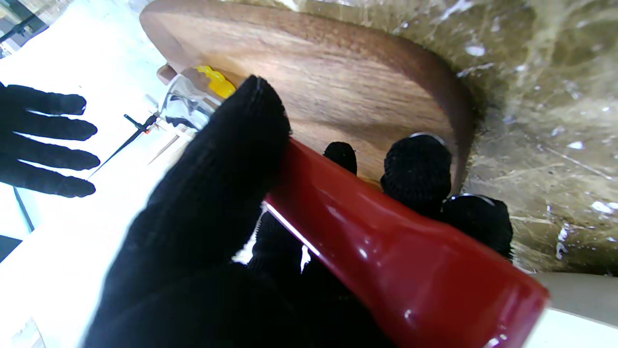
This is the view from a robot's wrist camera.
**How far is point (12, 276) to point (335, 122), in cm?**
116.8 cm.

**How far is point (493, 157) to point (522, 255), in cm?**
9.7 cm.

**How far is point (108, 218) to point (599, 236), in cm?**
101.7 cm.

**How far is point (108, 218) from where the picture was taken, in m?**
0.797 m.

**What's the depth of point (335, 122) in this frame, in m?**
0.146 m.

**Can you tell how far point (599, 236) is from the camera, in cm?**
11.2 cm.

